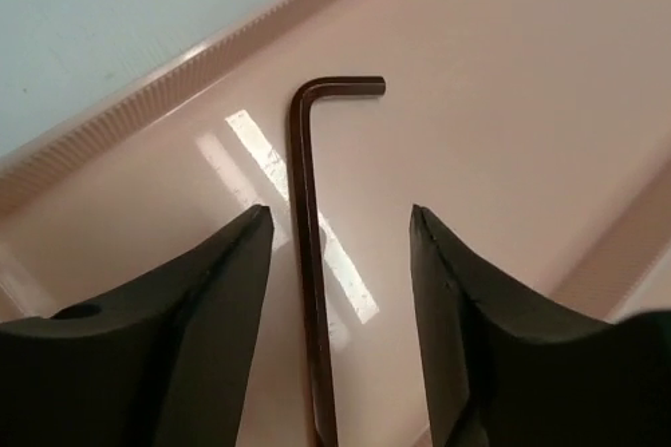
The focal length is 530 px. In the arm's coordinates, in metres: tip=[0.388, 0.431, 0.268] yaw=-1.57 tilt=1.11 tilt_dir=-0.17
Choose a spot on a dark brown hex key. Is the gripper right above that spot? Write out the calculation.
Dark brown hex key: pixel (303, 233)
Where the gripper would land: (303, 228)
Offset right in the picture ≈ 0.000 m
Offset up in the picture ≈ -0.001 m
Picture right, in the arm's axes = (cos(yaw), sin(yaw)) = (cos(-1.57), sin(-1.57)) = (0.001, -1.000)
Picture up, in the arm's axes = (-sin(yaw), cos(yaw)) = (1.000, 0.001)
Move = offset right · picture right + offset up · picture up = 0.000 · (0.001, -1.000) + (-0.001) · (1.000, 0.001) = (-0.001, 0.000) m
Goal = tip + move = (0.388, 0.431) + (-0.001, 0.000) = (0.387, 0.431) m
Distance to move = √((-0.001)² + 0.000²) = 0.001 m
Lined up (within 0.02 m)? 0.001 < 0.02, so yes
